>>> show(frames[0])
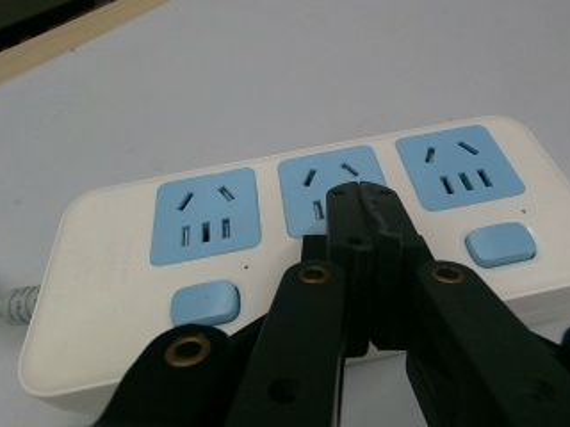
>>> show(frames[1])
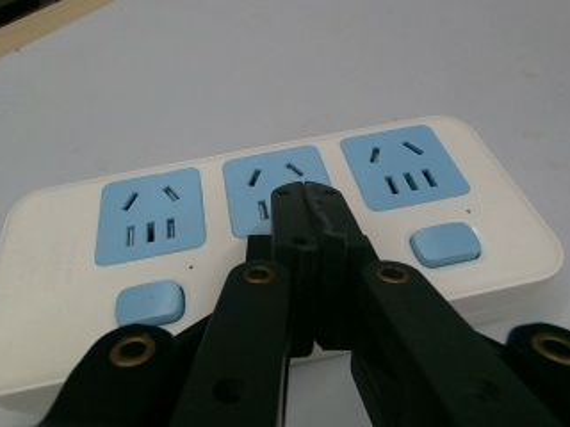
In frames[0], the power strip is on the left.
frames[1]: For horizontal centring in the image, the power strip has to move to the right.
